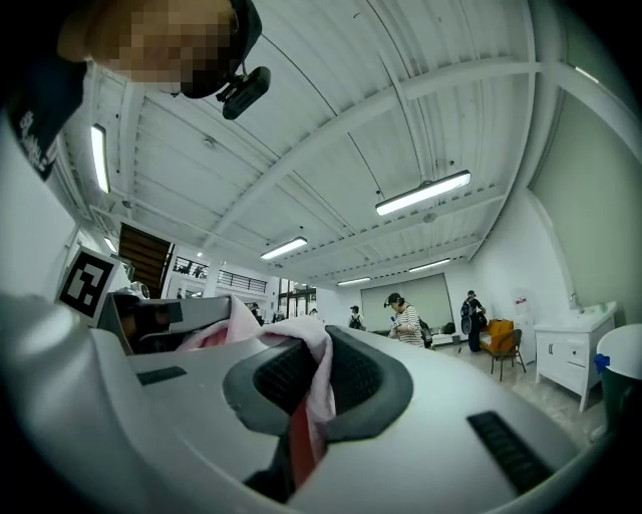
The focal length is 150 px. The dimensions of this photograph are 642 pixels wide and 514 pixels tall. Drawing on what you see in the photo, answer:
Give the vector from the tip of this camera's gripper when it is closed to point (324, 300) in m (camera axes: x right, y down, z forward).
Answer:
(0.074, 1.625, 4.924)

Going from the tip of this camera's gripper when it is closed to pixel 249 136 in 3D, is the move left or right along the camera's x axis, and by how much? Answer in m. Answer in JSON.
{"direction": "left", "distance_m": 0.731}

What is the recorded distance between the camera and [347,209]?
2305 mm

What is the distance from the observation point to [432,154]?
135.0 cm

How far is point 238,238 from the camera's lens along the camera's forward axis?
306.1 cm

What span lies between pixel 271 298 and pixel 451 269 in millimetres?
6121

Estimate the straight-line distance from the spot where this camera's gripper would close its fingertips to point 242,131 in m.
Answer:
1.818

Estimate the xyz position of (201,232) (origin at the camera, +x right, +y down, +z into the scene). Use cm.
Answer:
(-262.9, -40.9, 278.1)

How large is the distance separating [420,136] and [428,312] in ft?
16.717

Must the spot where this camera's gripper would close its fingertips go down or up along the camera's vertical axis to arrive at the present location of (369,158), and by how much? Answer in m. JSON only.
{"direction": "up", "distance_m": 1.091}

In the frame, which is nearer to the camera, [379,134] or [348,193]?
[379,134]

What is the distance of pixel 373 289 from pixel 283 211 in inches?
168.75

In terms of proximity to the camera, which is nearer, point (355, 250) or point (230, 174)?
point (230, 174)

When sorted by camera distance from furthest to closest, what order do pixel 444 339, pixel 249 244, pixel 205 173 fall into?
1. pixel 444 339
2. pixel 249 244
3. pixel 205 173

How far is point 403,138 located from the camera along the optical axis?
1.244m

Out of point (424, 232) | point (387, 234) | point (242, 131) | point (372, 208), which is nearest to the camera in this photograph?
point (242, 131)

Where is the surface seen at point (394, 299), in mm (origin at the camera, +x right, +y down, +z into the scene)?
(1059, 710, 2059)

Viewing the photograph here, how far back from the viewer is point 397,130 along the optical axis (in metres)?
1.177

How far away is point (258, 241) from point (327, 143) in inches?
102.80

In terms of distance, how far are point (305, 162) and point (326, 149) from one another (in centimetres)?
28.1

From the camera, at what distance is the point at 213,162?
143.2 centimetres

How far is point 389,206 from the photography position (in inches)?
67.31

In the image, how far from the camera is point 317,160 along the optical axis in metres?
1.549

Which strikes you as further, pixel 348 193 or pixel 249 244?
pixel 249 244

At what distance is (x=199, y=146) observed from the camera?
121.2cm

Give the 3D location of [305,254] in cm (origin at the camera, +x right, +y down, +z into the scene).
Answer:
(-41.3, 7.7, 365.6)

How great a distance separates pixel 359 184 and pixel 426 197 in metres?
0.842
